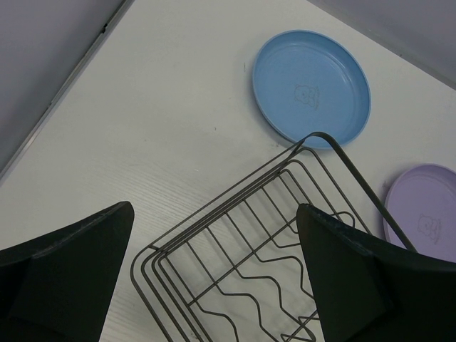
In terms of the image's left and right, which way does the blue plate at pixel (311, 87) go to reach the purple plate at pixel (424, 221)?
(a) left (b) right
b
Measured from the blue plate at pixel (311, 87), is the purple plate at pixel (424, 221) up or down in the camera frame?
(a) down (b) up
a
